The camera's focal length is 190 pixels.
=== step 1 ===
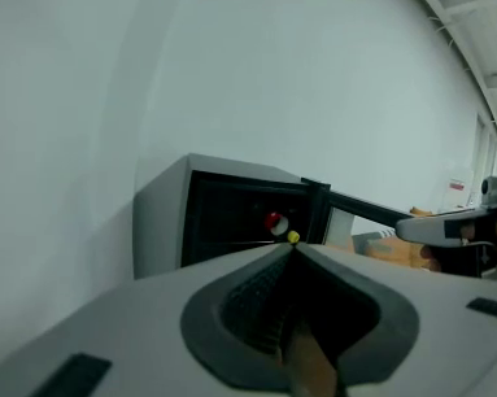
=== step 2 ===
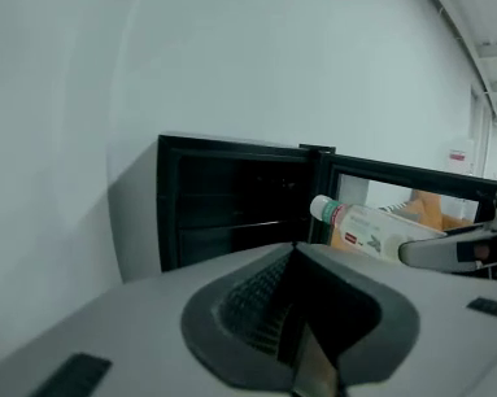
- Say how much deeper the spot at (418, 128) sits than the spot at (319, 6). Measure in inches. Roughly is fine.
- 22in
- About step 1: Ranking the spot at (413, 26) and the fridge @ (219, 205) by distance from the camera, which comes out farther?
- the spot at (413, 26)
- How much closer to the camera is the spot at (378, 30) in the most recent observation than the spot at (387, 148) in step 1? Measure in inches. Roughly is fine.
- 14in
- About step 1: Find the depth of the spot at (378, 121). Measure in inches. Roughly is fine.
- 39in
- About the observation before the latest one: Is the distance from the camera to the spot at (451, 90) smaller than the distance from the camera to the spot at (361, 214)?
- no
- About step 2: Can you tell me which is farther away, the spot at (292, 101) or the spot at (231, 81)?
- the spot at (292, 101)
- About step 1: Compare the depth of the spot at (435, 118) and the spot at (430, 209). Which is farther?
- the spot at (430, 209)
